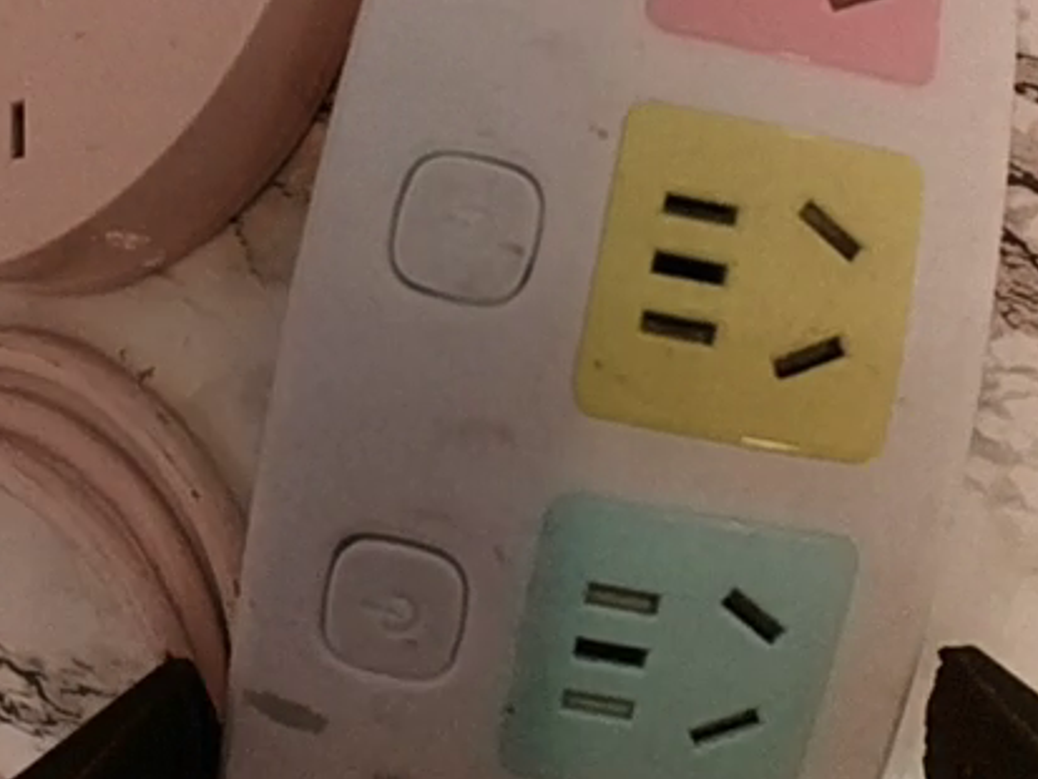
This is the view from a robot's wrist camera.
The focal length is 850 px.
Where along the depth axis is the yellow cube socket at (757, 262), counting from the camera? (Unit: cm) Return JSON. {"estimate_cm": 8.7}
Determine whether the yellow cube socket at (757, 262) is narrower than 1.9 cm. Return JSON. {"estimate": false}
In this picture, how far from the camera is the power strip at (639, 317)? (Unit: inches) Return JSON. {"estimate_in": 3.4}
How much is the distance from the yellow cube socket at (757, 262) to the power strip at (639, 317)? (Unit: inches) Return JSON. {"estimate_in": 0.5}
